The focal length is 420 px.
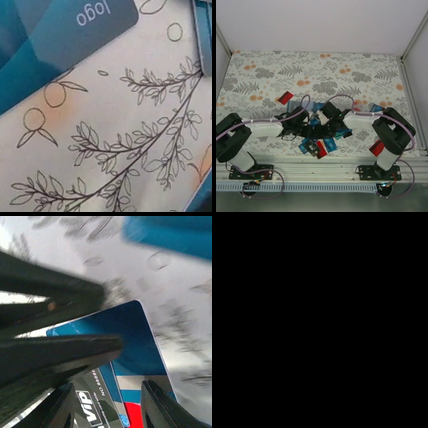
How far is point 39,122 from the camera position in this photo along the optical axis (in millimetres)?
107

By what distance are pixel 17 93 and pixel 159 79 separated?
4.9 centimetres

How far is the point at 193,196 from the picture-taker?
14.4 cm

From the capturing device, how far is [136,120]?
0.129 meters

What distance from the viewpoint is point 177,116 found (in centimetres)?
14.0

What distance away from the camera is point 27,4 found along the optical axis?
106 millimetres

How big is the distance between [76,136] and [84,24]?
30mm

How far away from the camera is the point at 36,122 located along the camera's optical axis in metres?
0.107

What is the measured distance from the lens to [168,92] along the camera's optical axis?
0.138m

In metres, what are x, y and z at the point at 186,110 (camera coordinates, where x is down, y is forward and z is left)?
(0.002, 0.142, -0.023)

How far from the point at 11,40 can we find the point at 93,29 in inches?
1.00

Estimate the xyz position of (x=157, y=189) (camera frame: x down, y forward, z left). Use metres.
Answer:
(0.025, 0.134, -0.015)

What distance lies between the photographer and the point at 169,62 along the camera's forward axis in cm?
13.8

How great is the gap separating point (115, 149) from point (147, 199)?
0.78 inches

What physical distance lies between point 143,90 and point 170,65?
1.3 centimetres

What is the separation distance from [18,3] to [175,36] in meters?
0.054

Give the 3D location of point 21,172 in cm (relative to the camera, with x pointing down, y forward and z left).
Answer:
(1.6, 10.3, 2.1)

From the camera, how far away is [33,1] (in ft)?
0.352
